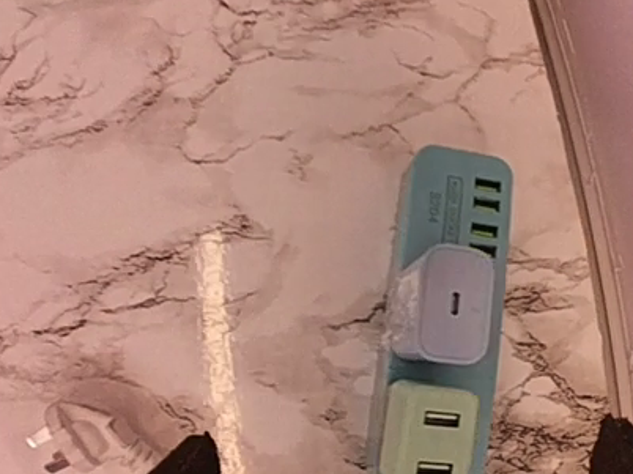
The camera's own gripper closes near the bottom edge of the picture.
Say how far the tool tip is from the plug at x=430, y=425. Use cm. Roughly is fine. 9 cm
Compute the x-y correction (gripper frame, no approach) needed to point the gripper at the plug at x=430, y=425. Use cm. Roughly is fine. Right: 1 cm; down: 6 cm
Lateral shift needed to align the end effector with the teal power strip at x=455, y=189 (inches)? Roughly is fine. Right: 1 in
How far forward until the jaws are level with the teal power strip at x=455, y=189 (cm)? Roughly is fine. 16 cm
